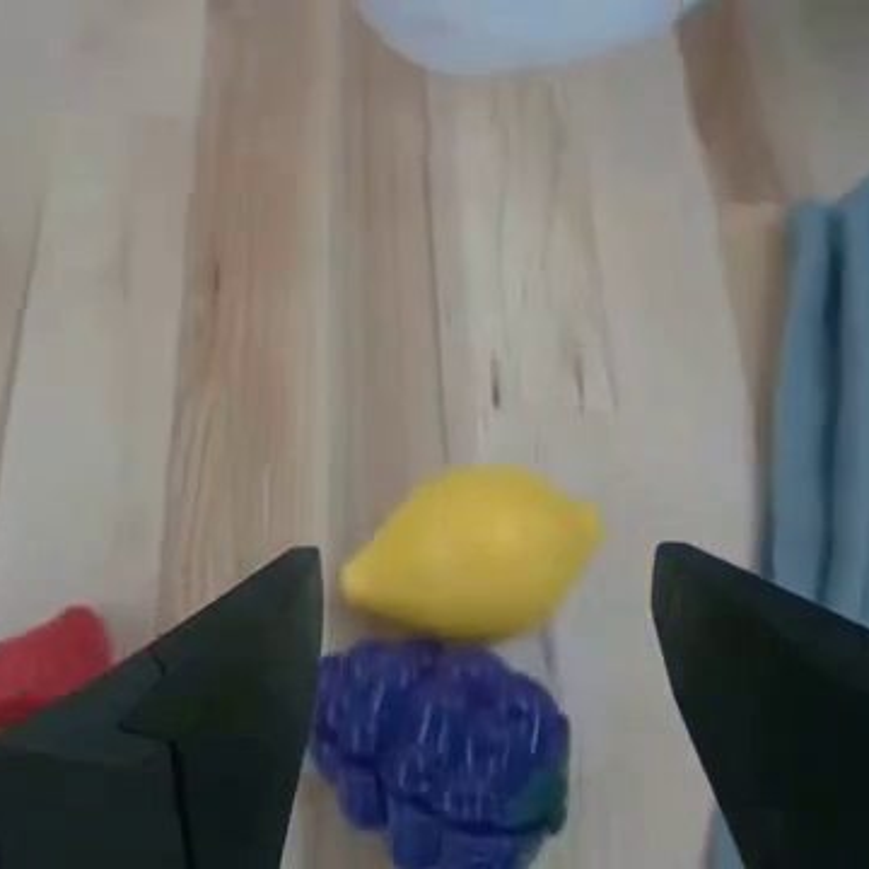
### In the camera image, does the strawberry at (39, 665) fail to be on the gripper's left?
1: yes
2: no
2: no

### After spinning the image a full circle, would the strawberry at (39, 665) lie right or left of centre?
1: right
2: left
2: left

